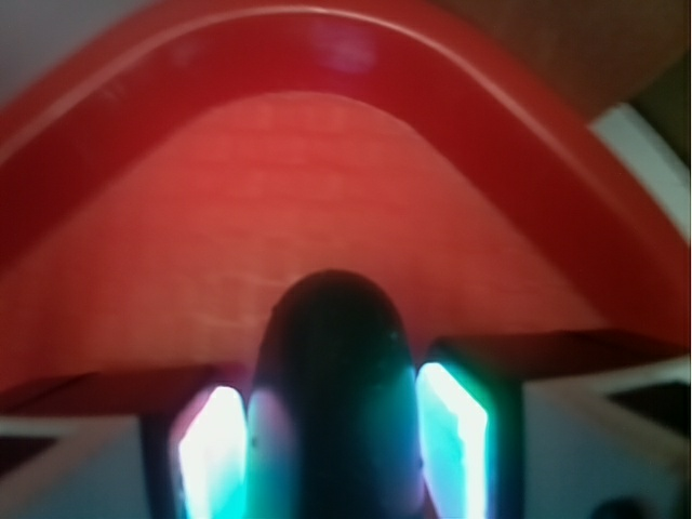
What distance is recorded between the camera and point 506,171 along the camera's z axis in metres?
0.070

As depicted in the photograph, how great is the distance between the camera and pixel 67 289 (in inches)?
2.60

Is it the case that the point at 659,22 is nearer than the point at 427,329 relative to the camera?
Yes

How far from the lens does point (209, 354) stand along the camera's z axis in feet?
0.216

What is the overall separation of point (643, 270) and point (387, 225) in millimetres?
49

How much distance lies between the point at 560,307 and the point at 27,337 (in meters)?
0.107

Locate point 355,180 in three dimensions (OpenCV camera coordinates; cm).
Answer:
(0.6, -1.8, 7.5)

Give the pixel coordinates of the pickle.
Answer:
(332, 401)

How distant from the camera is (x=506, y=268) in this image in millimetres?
74

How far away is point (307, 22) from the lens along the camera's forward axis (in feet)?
0.219

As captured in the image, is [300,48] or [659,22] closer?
[659,22]

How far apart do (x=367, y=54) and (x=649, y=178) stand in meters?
0.080

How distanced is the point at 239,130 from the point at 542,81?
0.197ft

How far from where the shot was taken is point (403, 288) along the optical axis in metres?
0.071

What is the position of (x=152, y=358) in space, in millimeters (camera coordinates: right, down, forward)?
(-32, 17, 65)

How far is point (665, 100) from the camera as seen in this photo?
0.277ft

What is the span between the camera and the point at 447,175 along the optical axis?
3.02 inches
